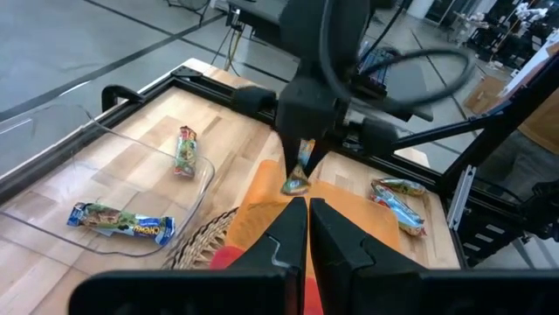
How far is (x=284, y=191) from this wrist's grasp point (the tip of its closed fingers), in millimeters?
225

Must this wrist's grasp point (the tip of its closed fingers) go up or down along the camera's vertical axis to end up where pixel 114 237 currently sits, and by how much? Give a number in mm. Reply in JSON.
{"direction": "down", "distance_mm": 85}

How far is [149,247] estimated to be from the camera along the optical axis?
0.386 m

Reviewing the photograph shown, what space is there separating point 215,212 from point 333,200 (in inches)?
8.15

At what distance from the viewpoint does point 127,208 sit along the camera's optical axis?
0.421 m

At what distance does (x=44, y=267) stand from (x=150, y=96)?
39.4 centimetres

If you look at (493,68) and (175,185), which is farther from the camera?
(493,68)

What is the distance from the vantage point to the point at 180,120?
2.004ft

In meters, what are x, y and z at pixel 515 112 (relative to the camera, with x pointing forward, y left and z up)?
(0.555, -0.464, 0.095)

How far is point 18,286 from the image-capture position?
0.313 meters

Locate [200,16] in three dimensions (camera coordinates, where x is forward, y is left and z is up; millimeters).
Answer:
(3519, 1017, 1802)

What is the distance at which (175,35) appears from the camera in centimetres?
294.1

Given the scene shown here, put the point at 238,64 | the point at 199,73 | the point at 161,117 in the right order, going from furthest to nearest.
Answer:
the point at 238,64 > the point at 199,73 > the point at 161,117

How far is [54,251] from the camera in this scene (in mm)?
348

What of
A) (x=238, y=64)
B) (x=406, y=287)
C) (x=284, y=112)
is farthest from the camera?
(x=238, y=64)

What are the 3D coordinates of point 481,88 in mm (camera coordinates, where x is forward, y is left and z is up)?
(3410, -2432, 871)

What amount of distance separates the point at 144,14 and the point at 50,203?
3.359 m

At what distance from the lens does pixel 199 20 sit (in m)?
3.432

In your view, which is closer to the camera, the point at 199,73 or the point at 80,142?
the point at 80,142

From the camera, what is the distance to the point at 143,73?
2.275 meters

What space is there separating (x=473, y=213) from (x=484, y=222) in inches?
1.50

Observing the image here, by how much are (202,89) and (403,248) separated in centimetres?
57.1

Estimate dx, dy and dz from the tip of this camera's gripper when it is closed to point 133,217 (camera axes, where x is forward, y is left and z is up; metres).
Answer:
(0.278, 0.215, -0.059)

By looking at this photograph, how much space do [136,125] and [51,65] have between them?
2071mm

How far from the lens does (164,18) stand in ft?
10.342

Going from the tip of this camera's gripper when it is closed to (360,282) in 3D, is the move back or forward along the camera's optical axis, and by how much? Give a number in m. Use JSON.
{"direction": "back", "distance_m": 0.055}

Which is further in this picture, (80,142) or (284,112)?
(80,142)
